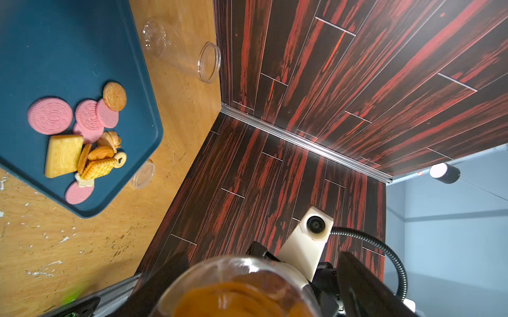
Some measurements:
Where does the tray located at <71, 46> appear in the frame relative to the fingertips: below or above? above
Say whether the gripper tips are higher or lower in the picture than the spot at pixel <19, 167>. lower
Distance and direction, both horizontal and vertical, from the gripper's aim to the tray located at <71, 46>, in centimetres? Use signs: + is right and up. (-22.6, +10.6)
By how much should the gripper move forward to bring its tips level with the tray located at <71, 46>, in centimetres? 18.5
